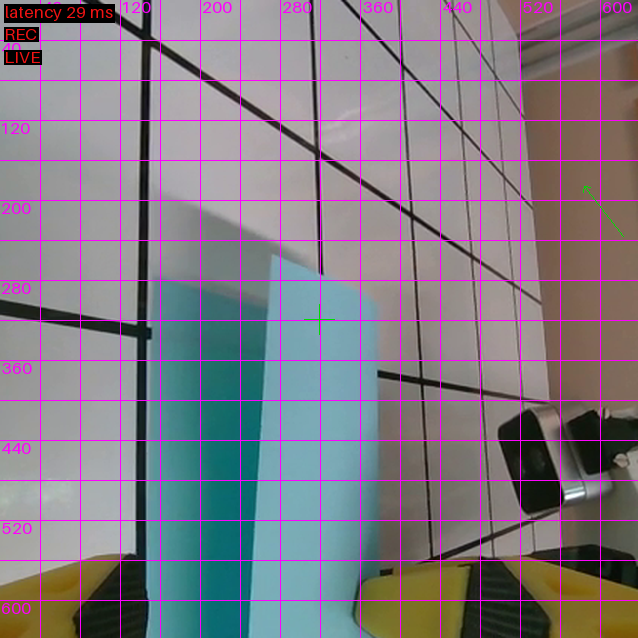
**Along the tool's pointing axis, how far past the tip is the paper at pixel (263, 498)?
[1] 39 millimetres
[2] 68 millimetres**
2

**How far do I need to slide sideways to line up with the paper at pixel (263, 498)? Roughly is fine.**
Left: 14 millimetres.

